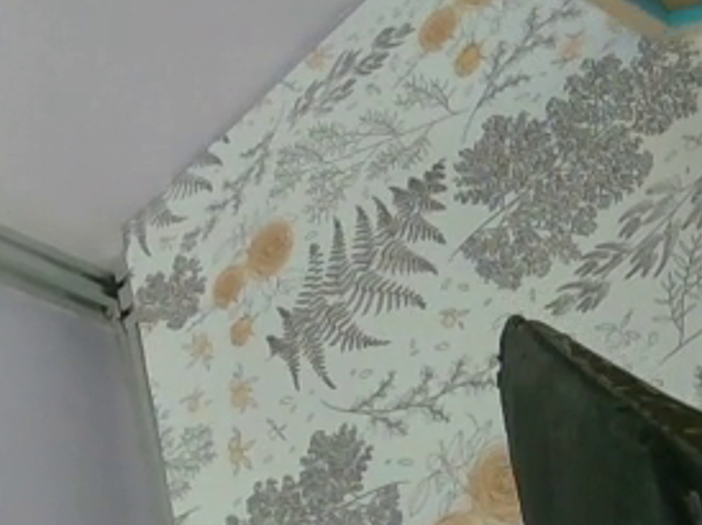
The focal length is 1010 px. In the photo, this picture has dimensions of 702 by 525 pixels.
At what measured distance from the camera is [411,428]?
1.752ft

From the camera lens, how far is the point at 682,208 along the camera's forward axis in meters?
0.48

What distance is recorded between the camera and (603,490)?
0.372 ft

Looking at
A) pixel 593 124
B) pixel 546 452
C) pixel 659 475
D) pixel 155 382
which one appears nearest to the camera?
pixel 659 475

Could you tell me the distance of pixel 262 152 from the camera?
0.70 meters

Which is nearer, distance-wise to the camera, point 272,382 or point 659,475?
point 659,475

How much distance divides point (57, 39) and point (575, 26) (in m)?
0.33

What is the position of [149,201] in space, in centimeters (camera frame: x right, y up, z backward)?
(-15.7, 4.8, -76.8)

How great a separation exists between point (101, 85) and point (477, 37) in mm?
259

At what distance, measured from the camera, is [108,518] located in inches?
26.48

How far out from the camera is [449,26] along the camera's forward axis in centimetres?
62.0

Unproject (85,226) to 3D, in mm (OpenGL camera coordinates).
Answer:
(-208, 28, -769)

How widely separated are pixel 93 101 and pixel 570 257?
0.35 meters

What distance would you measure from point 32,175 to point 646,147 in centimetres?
43.2

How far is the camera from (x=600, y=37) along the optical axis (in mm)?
543

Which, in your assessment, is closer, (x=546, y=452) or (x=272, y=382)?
(x=546, y=452)

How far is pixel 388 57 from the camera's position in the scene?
0.65 metres

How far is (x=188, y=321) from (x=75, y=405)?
114mm

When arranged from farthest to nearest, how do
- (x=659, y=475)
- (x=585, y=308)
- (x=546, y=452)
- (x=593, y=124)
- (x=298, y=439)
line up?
(x=298, y=439), (x=593, y=124), (x=585, y=308), (x=546, y=452), (x=659, y=475)

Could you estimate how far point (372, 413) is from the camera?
1.821 ft

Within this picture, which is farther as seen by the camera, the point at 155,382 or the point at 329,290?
the point at 155,382

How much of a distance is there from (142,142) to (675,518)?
66.4 cm

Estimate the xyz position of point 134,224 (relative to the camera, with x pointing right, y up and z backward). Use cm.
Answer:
(-17.0, 3.0, -77.5)
